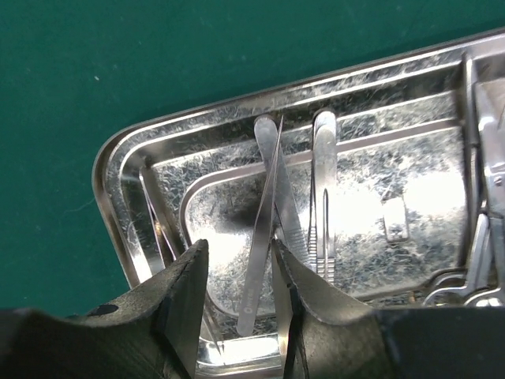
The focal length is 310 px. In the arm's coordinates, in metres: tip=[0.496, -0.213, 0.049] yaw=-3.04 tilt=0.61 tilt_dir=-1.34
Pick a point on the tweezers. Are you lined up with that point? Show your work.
Tweezers: pixel (262, 234)
Going straight down, the gripper lands at: (246, 225)
Offset right in the picture ≈ 0.009 m
Offset up in the picture ≈ -0.005 m
Picture right, in the arm's axes = (cos(yaw), sin(yaw)) = (cos(-3.04), sin(-3.04)) = (-0.995, -0.101)
Picture up, in the arm's axes = (-sin(yaw), cos(yaw)) = (0.101, -0.995)
Move = offset right · picture right + offset up · picture up = 0.009 · (-0.995, -0.101) + (-0.005) · (0.101, -0.995) = (-0.009, 0.004) m
Goal = tip + move = (0.496, -0.213) + (-0.009, 0.004) = (0.487, -0.209) m
Distance to move = √((-0.009)² + 0.004²) = 0.010 m
Lined up (within 0.02 m)? 0.010 < 0.02, so yes
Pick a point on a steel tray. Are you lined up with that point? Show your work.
Steel tray: pixel (397, 106)
Going straight down, the gripper lands at: (246, 225)
Offset right in the picture ≈ 0.074 m
Offset up in the picture ≈ 0.065 m
Picture right, in the arm's axes = (cos(yaw), sin(yaw)) = (cos(-3.04), sin(-3.04)) = (-0.995, -0.101)
Picture up, in the arm's axes = (-sin(yaw), cos(yaw)) = (0.101, -0.995)
Move = offset right · picture right + offset up · picture up = 0.074 · (-0.995, -0.101) + 0.065 · (0.101, -0.995) = (-0.067, -0.072) m
Goal = tip + move = (0.496, -0.213) + (-0.067, -0.072) = (0.429, -0.285) m
Distance to move = √((-0.067)² + (-0.072)²) = 0.098 m
Lined up (within 0.02 m)? 0.098 ≥ 0.02, so no
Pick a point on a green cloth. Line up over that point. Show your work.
Green cloth: pixel (91, 67)
Going straight down, the gripper lands at: (246, 225)
Offset right in the picture ≈ -0.079 m
Offset up in the picture ≈ 0.082 m
Picture right, in the arm's axes = (cos(yaw), sin(yaw)) = (cos(-3.04), sin(-3.04)) = (-0.995, -0.101)
Picture up, in the arm's axes = (-sin(yaw), cos(yaw)) = (0.101, -0.995)
Move = offset right · picture right + offset up · picture up = -0.079 · (-0.995, -0.101) + 0.082 · (0.101, -0.995) = (0.087, -0.074) m
Goal = tip + move = (0.496, -0.213) + (0.087, -0.074) = (0.583, -0.287) m
Distance to move = √(0.087² + (-0.074)²) = 0.114 m
Lined up already (within 0.02 m)? 0.114 ≥ 0.02, so no
